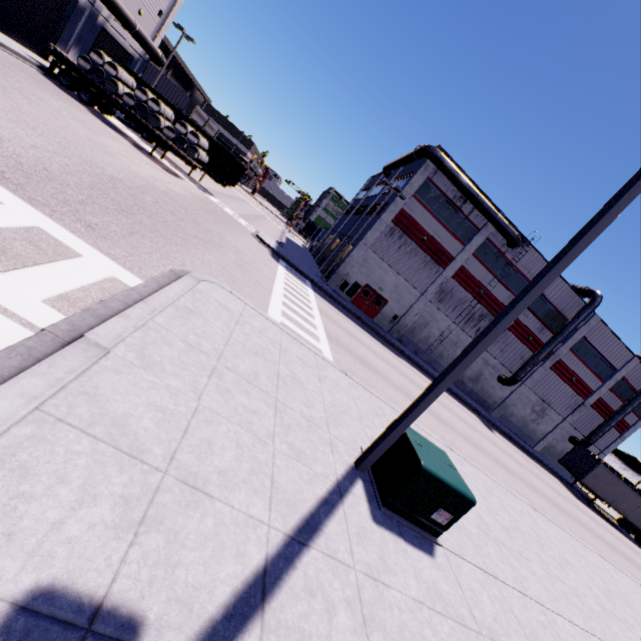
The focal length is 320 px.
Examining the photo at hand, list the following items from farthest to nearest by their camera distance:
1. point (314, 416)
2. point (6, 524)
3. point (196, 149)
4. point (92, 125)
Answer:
1. point (196, 149)
2. point (92, 125)
3. point (314, 416)
4. point (6, 524)

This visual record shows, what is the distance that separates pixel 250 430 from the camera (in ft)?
15.1

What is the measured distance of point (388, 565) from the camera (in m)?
4.25

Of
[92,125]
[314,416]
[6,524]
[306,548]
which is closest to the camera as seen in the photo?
[6,524]

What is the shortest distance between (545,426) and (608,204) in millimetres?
41820

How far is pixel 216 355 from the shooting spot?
5.66 meters

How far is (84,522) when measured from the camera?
2381mm

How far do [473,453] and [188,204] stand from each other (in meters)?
18.5

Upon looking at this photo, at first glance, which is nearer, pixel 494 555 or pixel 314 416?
pixel 314 416

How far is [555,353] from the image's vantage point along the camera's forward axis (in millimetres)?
34156

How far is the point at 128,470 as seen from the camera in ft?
9.59

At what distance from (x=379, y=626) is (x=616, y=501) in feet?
139

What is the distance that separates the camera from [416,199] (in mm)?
28188

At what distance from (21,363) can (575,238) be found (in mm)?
7280

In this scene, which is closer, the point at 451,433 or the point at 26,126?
the point at 26,126

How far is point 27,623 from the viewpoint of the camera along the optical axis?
1.82m

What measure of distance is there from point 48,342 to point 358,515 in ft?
15.2

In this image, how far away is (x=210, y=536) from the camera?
294 centimetres

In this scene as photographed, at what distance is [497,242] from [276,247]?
67.6 ft

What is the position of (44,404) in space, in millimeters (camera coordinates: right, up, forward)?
(-2487, -754, 2889)

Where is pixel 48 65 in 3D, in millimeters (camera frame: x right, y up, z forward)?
(-18043, 16913, 21266)

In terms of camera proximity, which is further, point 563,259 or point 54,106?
point 54,106

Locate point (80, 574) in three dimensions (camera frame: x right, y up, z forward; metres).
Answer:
(-1.60, -1.69, 2.13)
